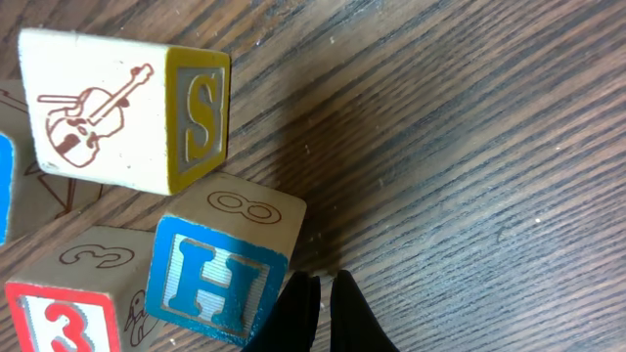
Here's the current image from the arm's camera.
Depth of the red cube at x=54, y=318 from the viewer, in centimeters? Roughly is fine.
Roughly 8 centimeters from the viewpoint.
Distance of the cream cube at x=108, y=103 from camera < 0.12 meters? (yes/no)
Yes
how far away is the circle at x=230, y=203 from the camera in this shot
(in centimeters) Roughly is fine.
The circle at x=230, y=203 sits about 8 centimeters away.
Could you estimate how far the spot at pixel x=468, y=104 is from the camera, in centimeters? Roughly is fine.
It's roughly 8 centimeters from the lens.
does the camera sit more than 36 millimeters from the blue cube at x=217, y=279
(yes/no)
Yes
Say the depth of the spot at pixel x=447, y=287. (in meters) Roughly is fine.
That's 0.10 meters.
